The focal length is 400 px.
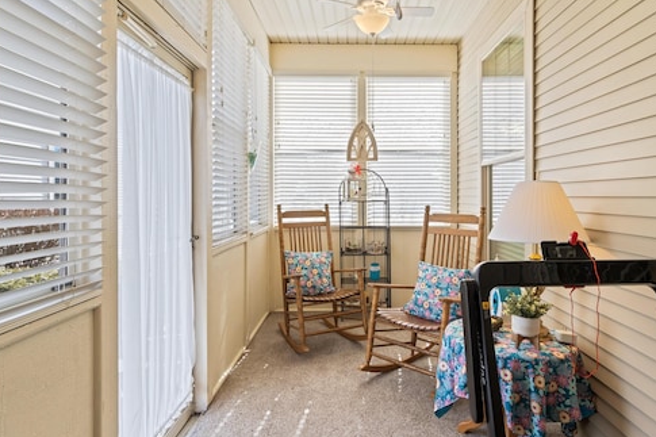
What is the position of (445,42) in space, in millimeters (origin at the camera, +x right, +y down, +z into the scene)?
(1325, -1971, 4321)

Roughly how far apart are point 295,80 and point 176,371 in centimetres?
332

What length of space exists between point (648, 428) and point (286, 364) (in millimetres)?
2306

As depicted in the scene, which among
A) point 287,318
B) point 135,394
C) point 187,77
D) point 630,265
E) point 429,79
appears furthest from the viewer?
point 429,79

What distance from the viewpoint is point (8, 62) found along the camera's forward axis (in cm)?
104

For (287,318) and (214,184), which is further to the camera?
(287,318)

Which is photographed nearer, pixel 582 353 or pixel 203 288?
pixel 582 353

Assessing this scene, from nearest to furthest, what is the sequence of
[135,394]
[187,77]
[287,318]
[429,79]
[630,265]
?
[630,265] < [135,394] < [187,77] < [287,318] < [429,79]

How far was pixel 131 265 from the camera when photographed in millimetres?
1738

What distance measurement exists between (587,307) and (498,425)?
105cm

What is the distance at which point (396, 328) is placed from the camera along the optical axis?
2.93m

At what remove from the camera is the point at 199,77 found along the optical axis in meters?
2.47

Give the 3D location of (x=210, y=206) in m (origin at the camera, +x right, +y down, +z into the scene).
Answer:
(-0.72, -0.08, 2.55)

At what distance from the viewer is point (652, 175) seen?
1427 mm

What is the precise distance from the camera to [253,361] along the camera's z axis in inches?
126

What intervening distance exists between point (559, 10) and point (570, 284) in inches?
66.3

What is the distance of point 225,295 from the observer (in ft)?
9.53

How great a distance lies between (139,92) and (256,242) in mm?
2264

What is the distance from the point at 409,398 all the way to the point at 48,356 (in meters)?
2.06

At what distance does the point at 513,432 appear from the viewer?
174 centimetres

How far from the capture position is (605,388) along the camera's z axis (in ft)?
5.82

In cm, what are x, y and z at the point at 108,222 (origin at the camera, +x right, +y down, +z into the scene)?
(-76, 1, 146)
